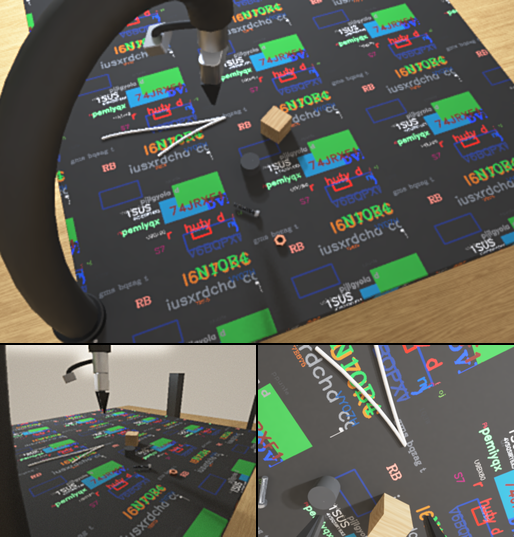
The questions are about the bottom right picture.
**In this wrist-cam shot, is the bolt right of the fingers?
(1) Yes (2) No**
2

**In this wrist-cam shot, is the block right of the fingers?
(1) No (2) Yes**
2

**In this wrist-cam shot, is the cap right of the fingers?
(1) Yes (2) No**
2

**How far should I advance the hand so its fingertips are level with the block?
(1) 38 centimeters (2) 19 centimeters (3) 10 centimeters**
3

